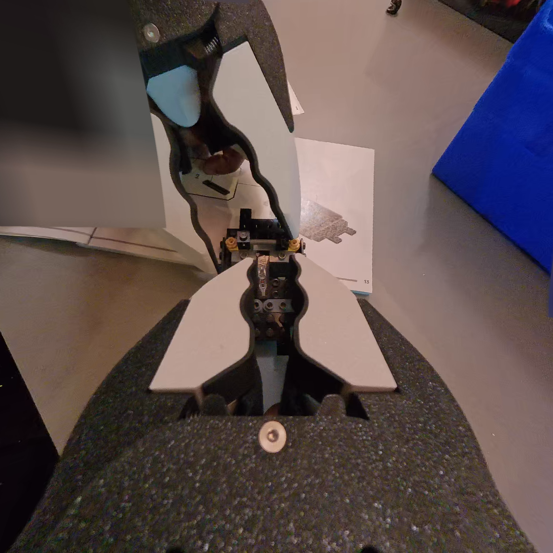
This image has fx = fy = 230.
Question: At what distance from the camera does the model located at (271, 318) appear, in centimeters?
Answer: I'd say 13.7 centimeters.

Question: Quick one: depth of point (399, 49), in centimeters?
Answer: Maybe 25.4 centimeters.

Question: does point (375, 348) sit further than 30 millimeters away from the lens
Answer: Yep

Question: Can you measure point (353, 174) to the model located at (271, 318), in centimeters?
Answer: approx 13.8 centimeters

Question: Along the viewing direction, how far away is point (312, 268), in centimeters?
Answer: I'd estimate 11.4 centimeters.

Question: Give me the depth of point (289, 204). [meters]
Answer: Close to 0.130 meters.

